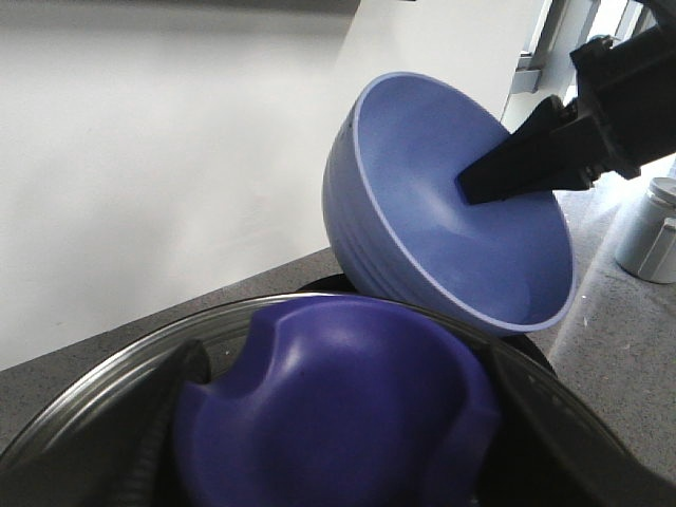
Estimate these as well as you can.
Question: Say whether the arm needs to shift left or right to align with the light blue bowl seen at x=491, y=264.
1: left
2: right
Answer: 2

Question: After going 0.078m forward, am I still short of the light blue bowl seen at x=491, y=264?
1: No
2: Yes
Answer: 2

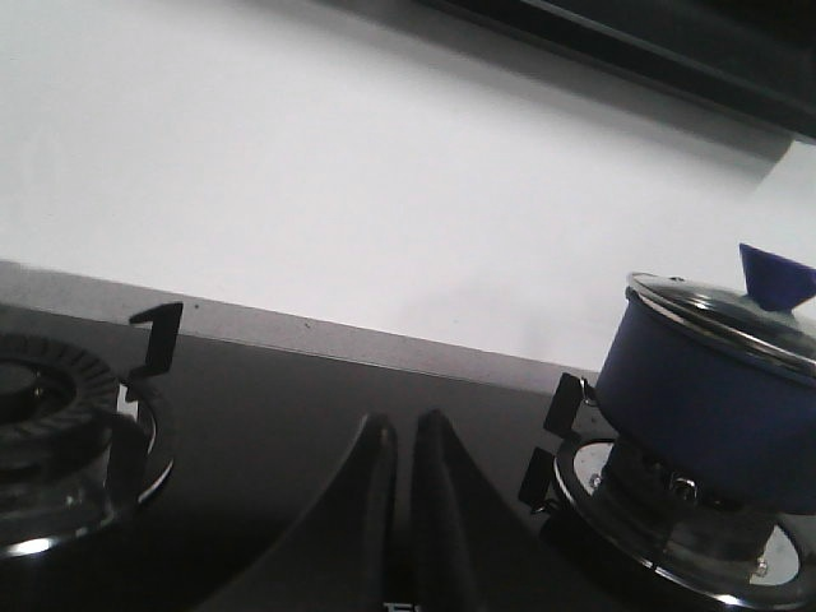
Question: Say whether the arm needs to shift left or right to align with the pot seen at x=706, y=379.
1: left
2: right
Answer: 2

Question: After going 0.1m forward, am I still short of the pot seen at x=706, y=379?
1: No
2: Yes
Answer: 2

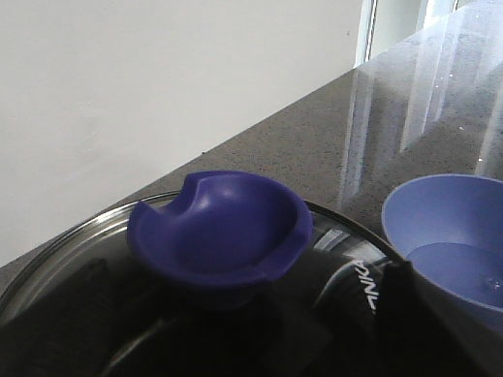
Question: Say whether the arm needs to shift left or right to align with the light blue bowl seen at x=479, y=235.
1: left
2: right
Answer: 2

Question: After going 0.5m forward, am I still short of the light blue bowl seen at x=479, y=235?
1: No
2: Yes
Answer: 1

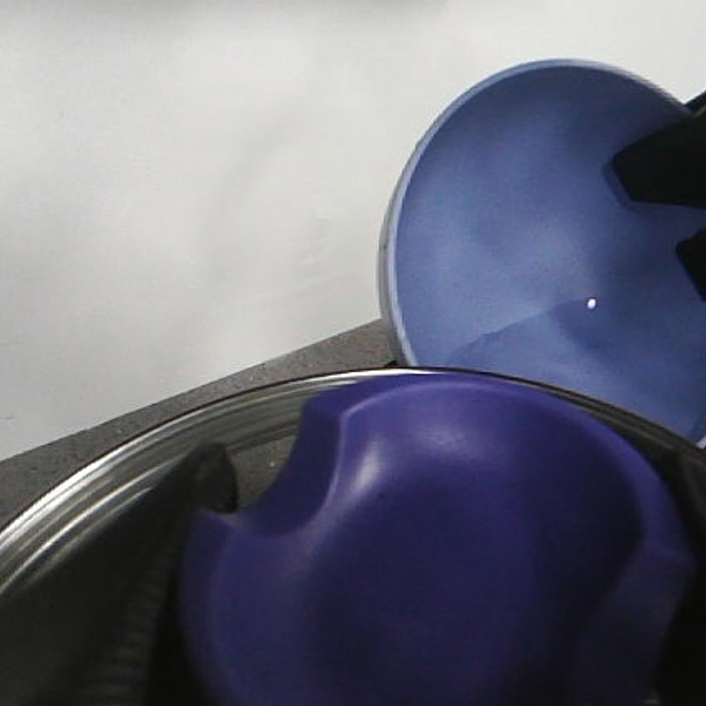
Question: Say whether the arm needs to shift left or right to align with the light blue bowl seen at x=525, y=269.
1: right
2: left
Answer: 1

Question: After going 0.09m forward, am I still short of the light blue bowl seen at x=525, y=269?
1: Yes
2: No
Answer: 1

